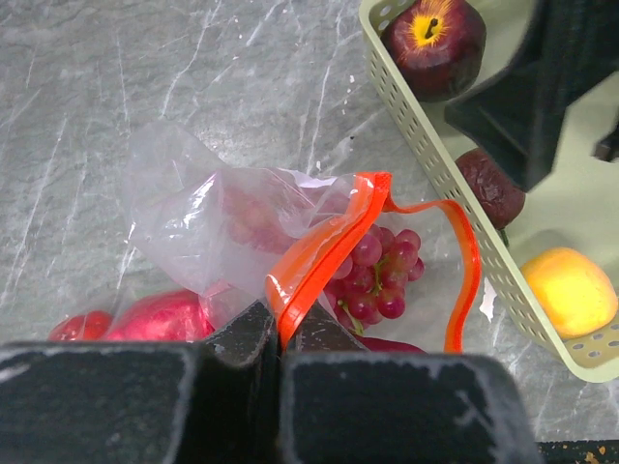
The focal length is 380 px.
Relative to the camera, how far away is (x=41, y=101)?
0.357 meters

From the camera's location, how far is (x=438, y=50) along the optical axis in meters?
0.249

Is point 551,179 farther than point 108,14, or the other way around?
point 108,14

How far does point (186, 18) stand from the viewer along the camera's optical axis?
1.148 ft

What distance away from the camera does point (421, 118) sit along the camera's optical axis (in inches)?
9.59

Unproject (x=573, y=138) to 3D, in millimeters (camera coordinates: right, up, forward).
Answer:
(224, 81, 318)

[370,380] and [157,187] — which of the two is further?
[157,187]

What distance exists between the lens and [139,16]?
0.353 meters

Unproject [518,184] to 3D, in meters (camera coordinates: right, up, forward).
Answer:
(0.112, 0.027, 0.200)

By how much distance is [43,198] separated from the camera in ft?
1.158

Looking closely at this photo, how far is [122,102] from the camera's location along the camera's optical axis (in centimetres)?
35.1

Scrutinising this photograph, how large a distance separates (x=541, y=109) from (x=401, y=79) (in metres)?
0.106

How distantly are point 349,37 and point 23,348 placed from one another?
1.189 ft

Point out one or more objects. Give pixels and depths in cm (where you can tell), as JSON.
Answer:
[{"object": "pale green tray", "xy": [426, 145], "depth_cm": 26.4}, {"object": "zip-top bag", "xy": [208, 217]}, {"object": "orange", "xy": [573, 290], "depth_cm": 25.7}, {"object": "pink-red dragon fruit", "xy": [160, 314], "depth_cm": 25.4}]

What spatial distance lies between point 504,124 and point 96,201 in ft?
1.107

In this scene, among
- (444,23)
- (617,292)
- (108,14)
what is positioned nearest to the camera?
(444,23)

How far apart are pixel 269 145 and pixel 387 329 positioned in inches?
7.53

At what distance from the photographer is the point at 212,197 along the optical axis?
0.224 metres
